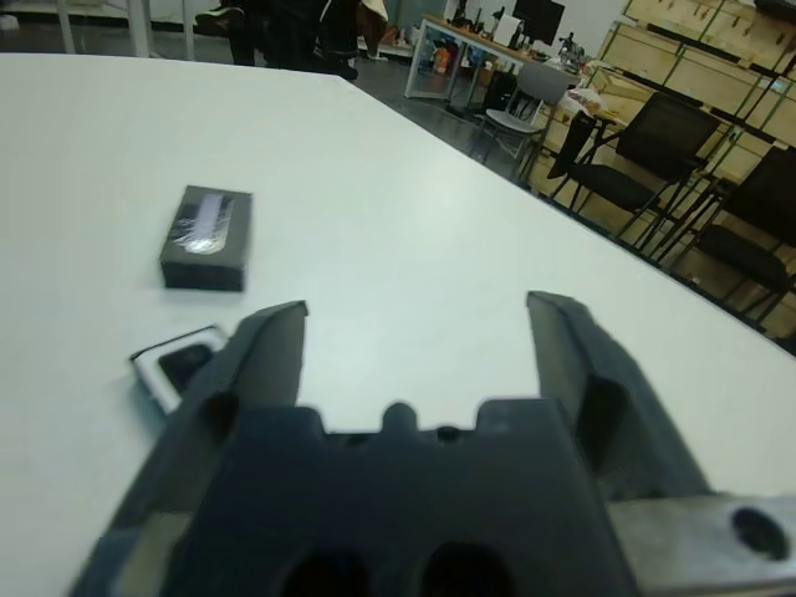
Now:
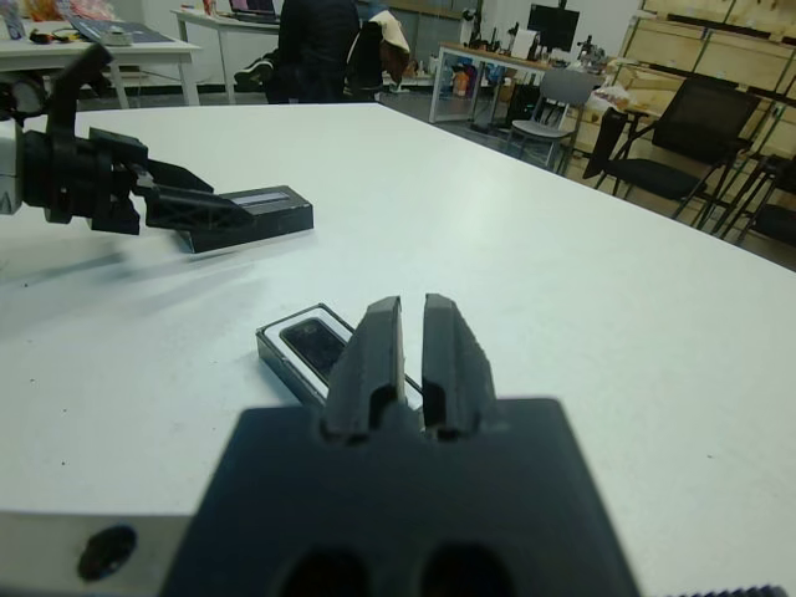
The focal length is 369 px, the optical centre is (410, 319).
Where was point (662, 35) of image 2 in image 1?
[639, 44]
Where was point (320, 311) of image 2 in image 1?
[210, 333]
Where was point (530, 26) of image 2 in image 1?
[515, 13]
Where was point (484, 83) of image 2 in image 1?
[464, 64]
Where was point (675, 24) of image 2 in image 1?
[653, 35]
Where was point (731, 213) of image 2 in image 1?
[679, 228]
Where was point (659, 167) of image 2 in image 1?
[619, 176]
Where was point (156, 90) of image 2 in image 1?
[106, 21]
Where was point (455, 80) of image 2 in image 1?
[436, 55]
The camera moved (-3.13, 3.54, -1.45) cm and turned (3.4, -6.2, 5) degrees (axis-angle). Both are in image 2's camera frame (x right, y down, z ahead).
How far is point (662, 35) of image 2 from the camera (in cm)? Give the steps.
Match in image 1: (639, 44)
Lens distortion: small
Without the rotation = (639, 44) rotated by (-3.4, 6.2, -5) degrees = (661, 38)
Shift in y = 38 - 35 = 3 px, too small to triangulate
Estimated depth ≈ 231.0 cm
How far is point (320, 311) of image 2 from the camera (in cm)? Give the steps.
Match in image 1: (210, 333)
Lens distortion: small
Without the rotation = (210, 333) rotated by (-3.4, 6.2, -5) degrees = (261, 369)
Shift in x = 261 - 320 = -59 px
Pixels from centre = 261 - 410 = -149 px
Depth = (focal length * move right - pixels from centre * move ahead) / shift = (369 * (-3.13) - (-149) * (-1.45)) / (-59) = (-1154.97 - 216.05) / (-59) = -1371.02 / (-59) = 23.2 cm
